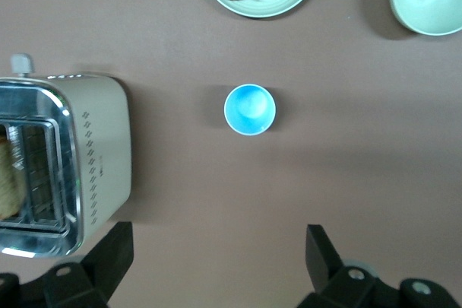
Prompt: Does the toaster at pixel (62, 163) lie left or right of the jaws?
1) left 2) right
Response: 1)

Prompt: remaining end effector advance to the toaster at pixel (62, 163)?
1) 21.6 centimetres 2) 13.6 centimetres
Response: 1)

